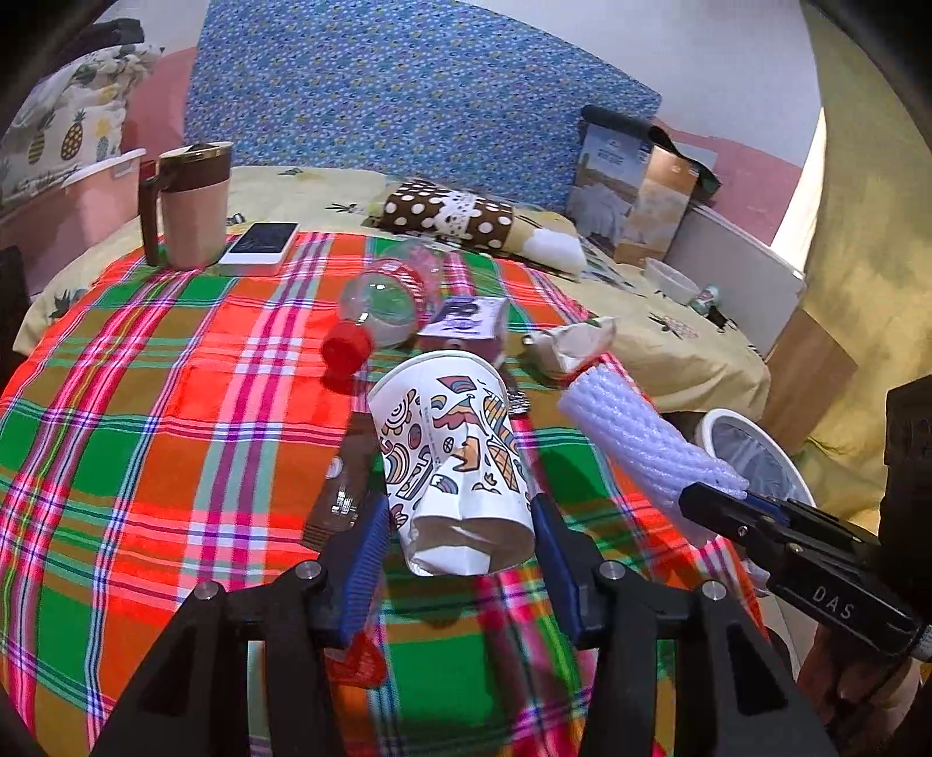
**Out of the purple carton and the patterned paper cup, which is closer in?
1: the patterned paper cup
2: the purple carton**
1

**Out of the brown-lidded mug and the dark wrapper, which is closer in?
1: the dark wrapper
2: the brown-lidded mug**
1

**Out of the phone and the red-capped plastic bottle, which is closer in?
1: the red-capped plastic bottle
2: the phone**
1

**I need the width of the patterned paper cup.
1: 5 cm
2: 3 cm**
1

